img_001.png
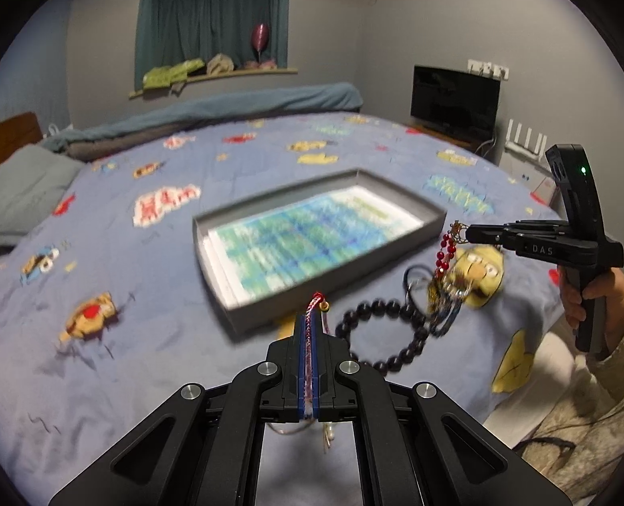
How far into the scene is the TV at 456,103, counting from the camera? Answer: 1205mm
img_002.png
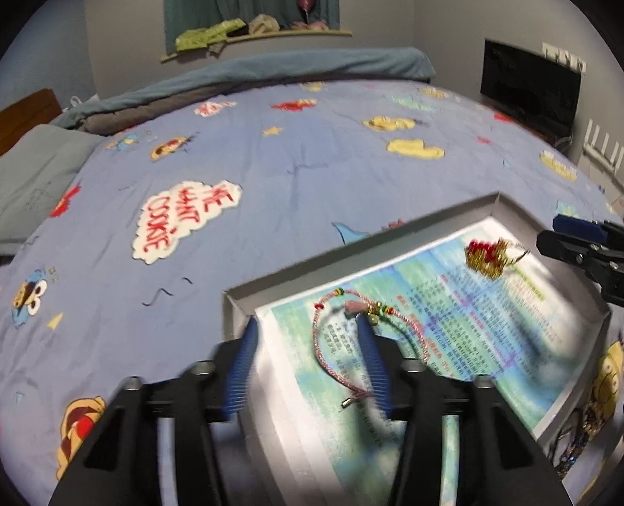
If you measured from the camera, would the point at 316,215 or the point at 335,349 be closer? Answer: The point at 335,349
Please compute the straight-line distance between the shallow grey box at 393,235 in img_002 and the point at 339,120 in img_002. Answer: 386mm
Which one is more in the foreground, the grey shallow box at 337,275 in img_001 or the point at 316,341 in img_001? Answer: The point at 316,341 in img_001
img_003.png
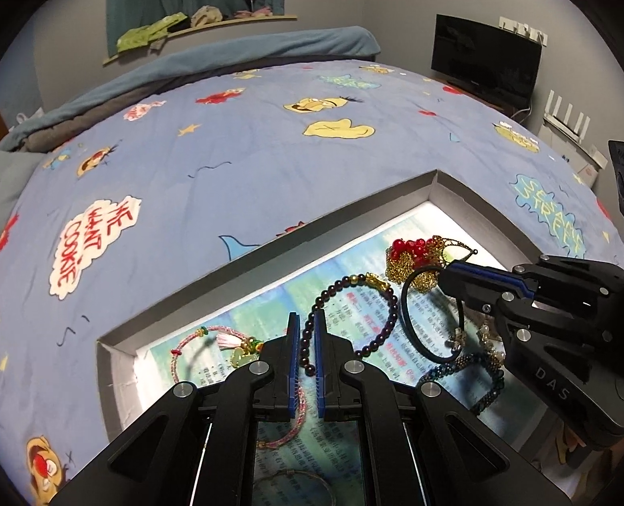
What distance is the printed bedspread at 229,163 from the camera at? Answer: 273mm
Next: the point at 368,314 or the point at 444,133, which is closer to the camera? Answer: The point at 368,314
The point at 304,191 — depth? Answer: 229mm
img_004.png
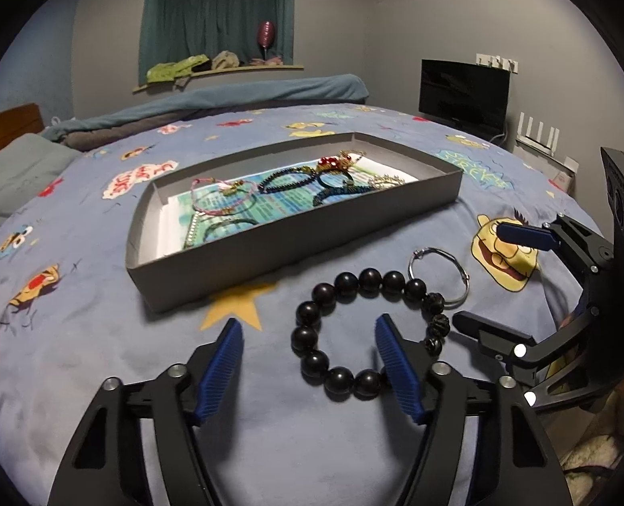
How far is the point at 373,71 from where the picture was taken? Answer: 1944mm
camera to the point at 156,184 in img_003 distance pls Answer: 258mm
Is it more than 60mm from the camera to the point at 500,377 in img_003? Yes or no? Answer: Yes
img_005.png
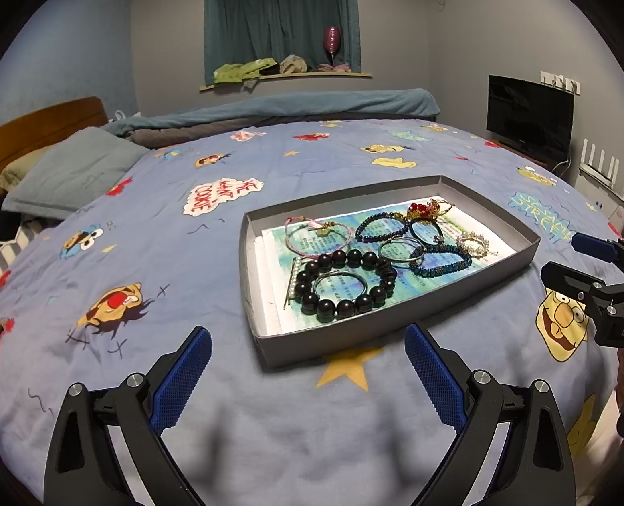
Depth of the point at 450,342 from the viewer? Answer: 158mm
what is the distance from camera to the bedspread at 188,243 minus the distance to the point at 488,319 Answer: 138mm
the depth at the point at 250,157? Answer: 619mm
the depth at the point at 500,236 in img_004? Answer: 169mm
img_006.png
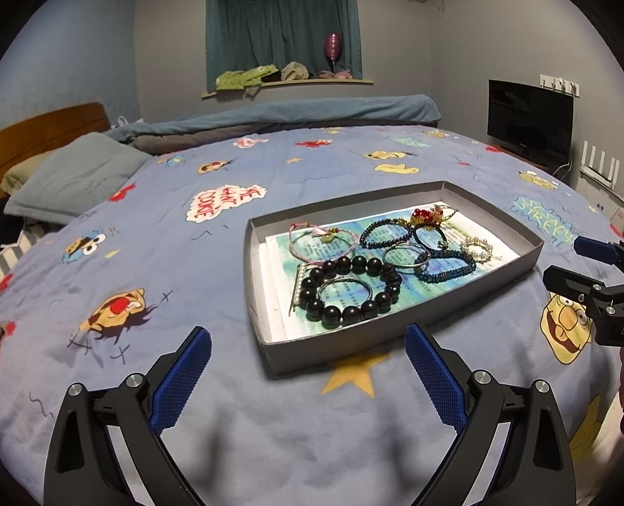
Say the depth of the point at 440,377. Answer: 69mm
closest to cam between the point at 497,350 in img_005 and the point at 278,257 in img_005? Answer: The point at 497,350 in img_005
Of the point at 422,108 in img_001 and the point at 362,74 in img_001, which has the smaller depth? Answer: The point at 422,108 in img_001
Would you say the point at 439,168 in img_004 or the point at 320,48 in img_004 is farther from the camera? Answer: The point at 320,48 in img_004
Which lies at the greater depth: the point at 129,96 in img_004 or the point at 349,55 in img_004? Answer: The point at 349,55 in img_004
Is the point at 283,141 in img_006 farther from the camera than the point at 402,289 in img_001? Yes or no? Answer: Yes
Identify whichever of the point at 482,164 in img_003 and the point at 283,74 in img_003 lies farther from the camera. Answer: The point at 283,74 in img_003
